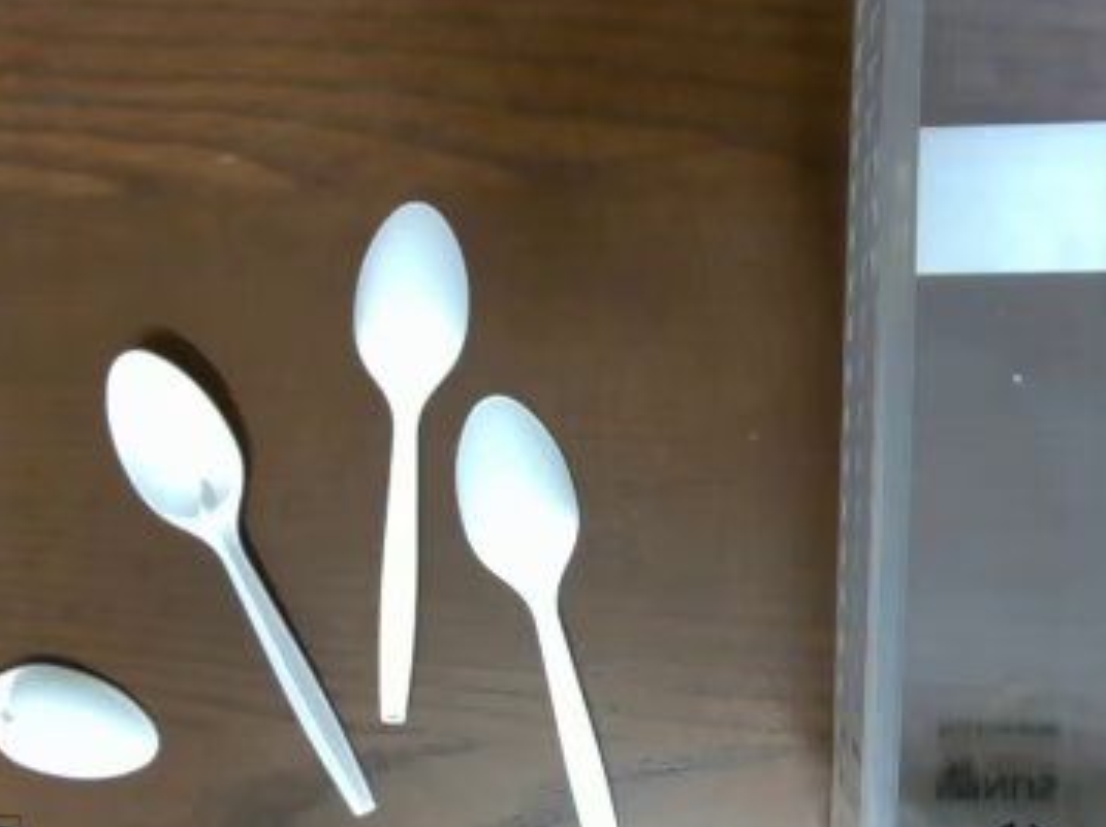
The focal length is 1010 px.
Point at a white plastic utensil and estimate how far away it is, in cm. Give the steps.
Position in the image: (175, 444)
Endpoints: (122, 358), (340, 722)
Span in the image = sqrt((340 - 122)^2 + (722 - 358)^2) = 424 px
Real span: about 13.8 cm
Depth = focal length * real span / span in the image = 1010 * 13.8 / 424 = 32.9 cm
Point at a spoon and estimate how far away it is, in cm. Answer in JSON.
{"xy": [512, 478], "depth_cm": 32.3}
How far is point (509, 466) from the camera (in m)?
0.324
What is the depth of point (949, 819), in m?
0.315
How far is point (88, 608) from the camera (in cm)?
34.2
